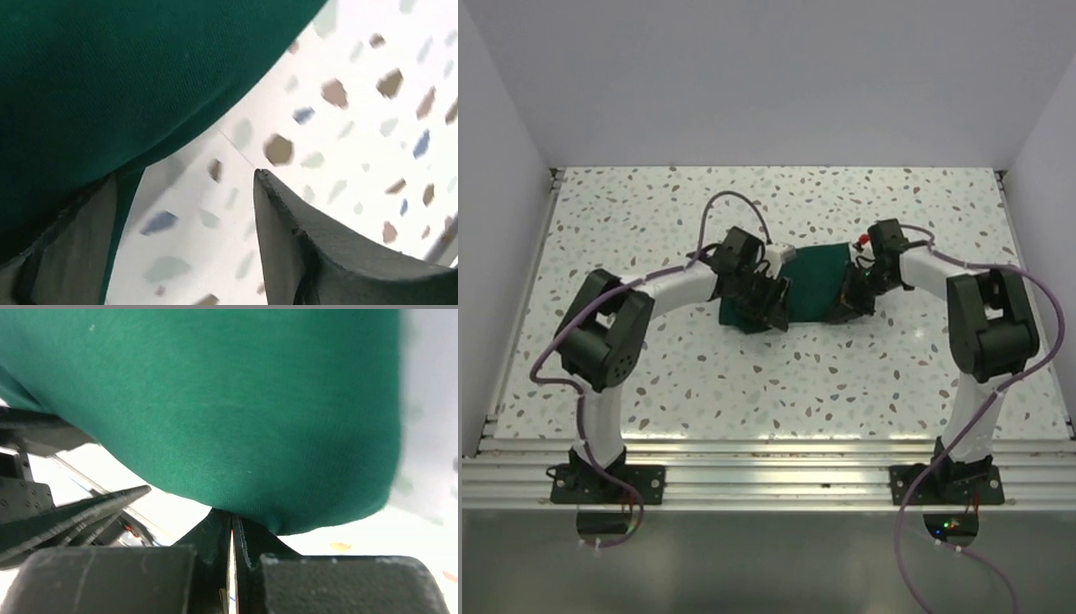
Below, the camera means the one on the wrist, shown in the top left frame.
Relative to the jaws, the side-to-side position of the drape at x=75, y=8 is 26mm left.
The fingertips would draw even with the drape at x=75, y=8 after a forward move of 9mm.
